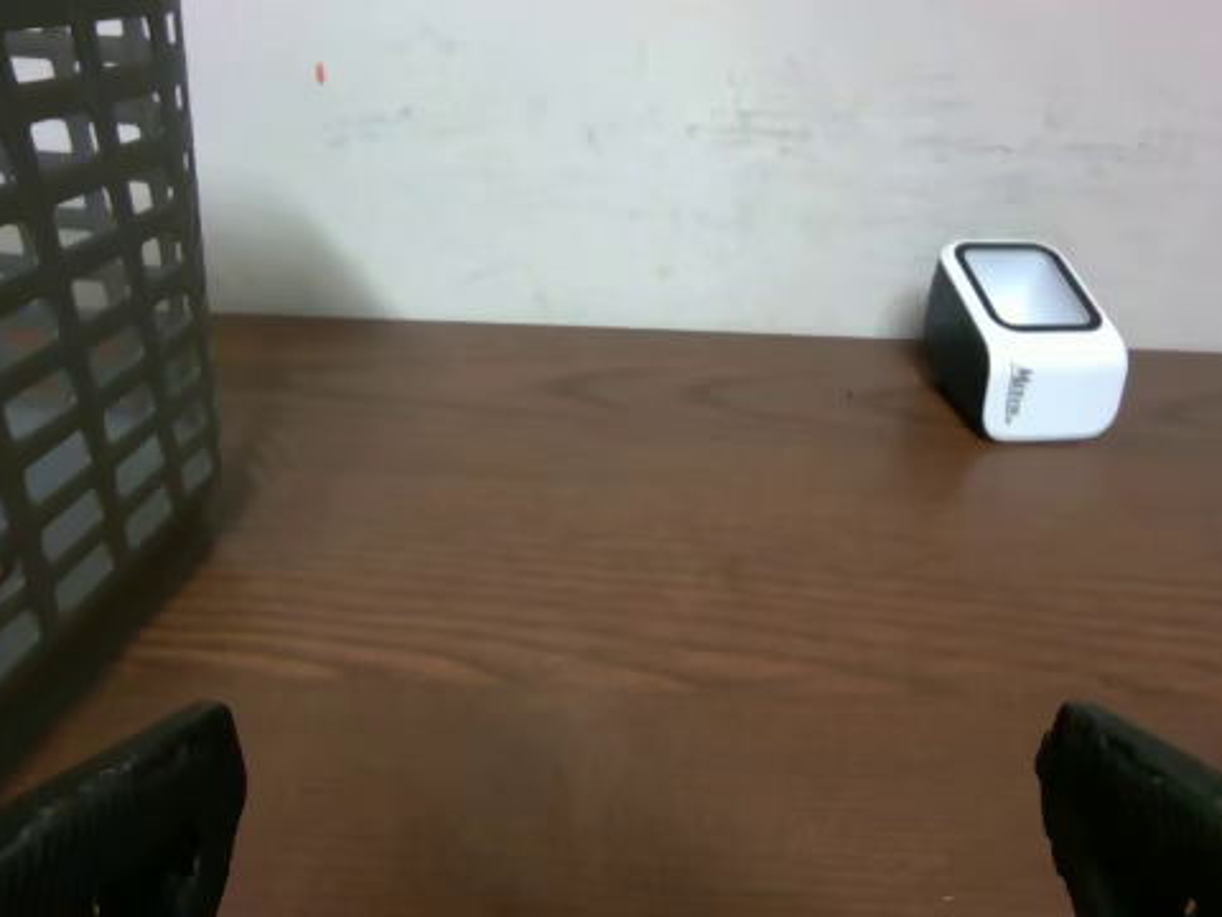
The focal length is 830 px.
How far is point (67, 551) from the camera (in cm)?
28.5
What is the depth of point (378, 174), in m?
0.559
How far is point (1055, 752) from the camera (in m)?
0.091
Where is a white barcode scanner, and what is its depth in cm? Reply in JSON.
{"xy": [1022, 342], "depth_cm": 46.6}
